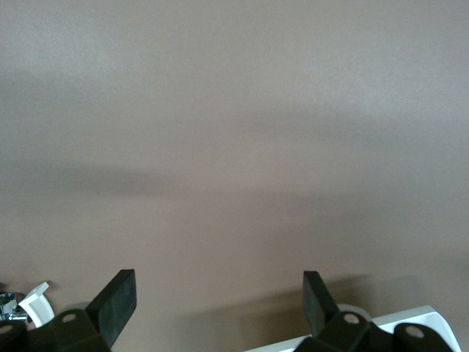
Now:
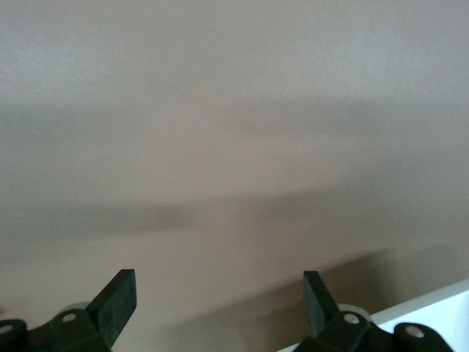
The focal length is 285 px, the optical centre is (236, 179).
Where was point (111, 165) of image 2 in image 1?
[162, 186]
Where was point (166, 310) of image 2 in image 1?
[186, 303]
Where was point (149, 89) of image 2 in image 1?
[200, 134]
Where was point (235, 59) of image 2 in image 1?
[269, 119]
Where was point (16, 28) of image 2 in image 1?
[112, 81]
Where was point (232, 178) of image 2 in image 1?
[254, 206]
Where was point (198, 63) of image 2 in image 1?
[240, 118]
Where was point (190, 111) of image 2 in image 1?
[229, 153]
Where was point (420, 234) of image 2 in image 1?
[396, 266]
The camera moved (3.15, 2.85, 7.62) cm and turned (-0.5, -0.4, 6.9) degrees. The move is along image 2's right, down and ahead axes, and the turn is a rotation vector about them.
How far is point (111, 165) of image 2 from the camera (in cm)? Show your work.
Same point in image 1: (162, 186)
Lens distortion: small
With the camera's turn undone = (162, 186) rotated by (0.5, 0.4, -6.9) degrees = (165, 192)
Parallax in x = 165 - 111 = 54 px
Pixels from centre = 165 - 236 = -71 px
Depth = (focal length * move right - pixels from centre * move ahead) / parallax = (285 * 3.15 - (-71) * 7.62) / 54 = (897.75 - (-541.02)) / 54 = 1438.77 / 54 = 26.6 cm
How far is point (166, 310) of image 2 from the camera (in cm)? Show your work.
Same point in image 1: (186, 303)
Lens distortion: small
With the camera's turn undone = (186, 303) rotated by (0.5, 0.4, -6.9) degrees = (203, 305)
Parallax in x = 203 - 166 = 37 px
Pixels from centre = 203 - 236 = -33 px
Depth = (focal length * move right - pixels from centre * move ahead) / parallax = (285 * 3.15 - (-33) * 7.62) / 37 = (897.75 - (-251.46)) / 37 = 1149.21 / 37 = 31.1 cm
